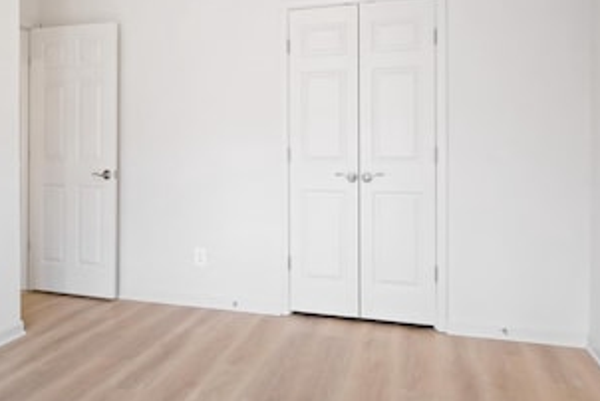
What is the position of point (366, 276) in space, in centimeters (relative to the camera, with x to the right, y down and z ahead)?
(41, 49, 419)

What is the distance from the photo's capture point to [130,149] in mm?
4467

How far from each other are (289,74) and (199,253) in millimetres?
1441

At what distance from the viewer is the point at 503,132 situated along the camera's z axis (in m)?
3.84

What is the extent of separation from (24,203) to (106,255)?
81cm

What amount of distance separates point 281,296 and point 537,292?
62.4 inches

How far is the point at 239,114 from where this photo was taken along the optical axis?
14.0 feet

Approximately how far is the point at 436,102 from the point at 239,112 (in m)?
1.31

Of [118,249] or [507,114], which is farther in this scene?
[118,249]

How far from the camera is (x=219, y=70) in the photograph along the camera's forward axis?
425cm

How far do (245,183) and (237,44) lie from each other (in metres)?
0.99

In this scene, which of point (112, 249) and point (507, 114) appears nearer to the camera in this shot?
point (507, 114)

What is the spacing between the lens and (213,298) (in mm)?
4426

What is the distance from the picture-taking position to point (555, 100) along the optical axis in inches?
148

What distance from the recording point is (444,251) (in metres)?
4.01

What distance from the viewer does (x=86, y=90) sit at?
4421 mm

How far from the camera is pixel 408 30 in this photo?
3.93 m

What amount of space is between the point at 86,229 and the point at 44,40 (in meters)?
1.51

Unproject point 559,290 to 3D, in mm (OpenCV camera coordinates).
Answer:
(1486, 510, 3877)

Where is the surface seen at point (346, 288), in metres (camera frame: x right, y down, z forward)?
(0.29, 0.58, 4.23)
